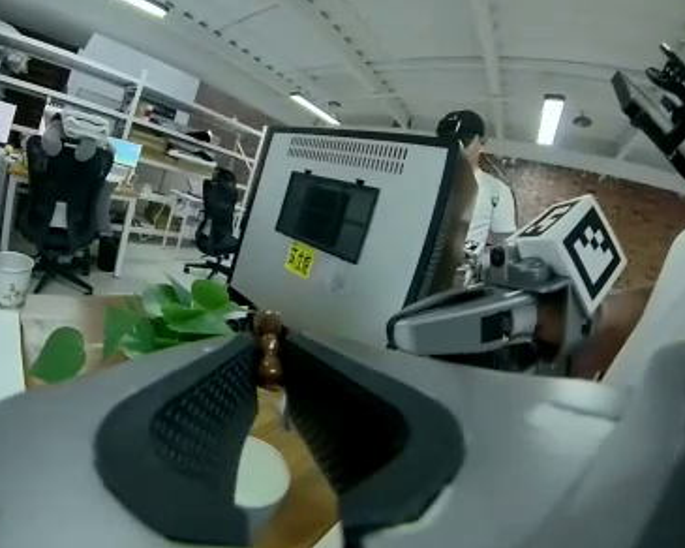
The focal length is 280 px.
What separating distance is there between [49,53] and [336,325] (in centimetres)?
337.2

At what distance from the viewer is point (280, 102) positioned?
3.995 m

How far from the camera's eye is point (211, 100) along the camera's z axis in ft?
11.176

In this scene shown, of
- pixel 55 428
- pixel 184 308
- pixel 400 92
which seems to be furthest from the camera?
pixel 400 92

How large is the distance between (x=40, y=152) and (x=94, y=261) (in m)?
1.205

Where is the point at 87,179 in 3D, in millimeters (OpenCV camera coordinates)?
(-1382, -462, 1082)

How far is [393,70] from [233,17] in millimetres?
2027

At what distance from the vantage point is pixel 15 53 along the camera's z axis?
105.3 cm

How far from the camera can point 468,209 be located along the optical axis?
2.004 feet

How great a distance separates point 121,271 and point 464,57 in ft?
12.549

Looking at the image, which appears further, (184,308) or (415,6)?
(415,6)

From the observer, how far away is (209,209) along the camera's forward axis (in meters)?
2.512

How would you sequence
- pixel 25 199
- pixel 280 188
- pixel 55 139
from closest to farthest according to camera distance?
1. pixel 280 188
2. pixel 55 139
3. pixel 25 199

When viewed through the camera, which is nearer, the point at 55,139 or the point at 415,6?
the point at 55,139

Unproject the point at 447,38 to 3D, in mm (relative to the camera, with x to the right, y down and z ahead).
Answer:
(1152, -2109, 2149)

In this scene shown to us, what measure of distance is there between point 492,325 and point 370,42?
331.6 cm

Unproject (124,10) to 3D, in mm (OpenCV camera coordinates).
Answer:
(-2300, -2915, 1640)

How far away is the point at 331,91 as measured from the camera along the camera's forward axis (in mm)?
3885

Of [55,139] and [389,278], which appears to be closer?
[389,278]

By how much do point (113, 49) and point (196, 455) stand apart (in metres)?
4.438

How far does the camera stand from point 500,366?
24.5cm

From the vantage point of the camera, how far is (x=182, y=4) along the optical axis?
6.071 feet

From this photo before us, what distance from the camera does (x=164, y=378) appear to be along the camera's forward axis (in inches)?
2.66
